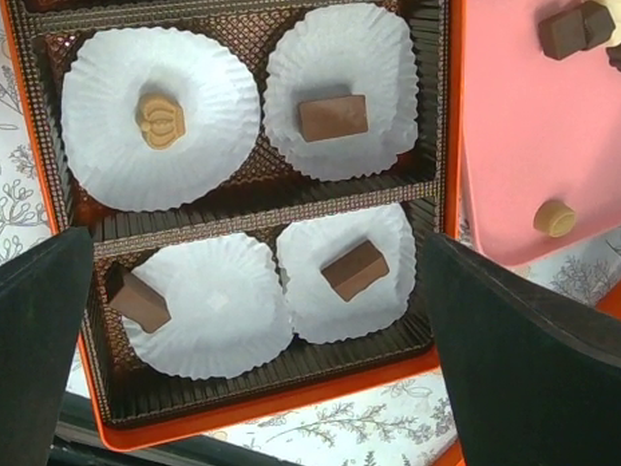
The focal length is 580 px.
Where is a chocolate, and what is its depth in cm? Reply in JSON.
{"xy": [360, 267], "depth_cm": 33.6}
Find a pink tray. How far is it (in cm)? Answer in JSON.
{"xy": [612, 142], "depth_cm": 38.6}
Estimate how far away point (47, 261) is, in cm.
11.7
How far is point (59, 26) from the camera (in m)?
0.236
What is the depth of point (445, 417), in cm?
42.7
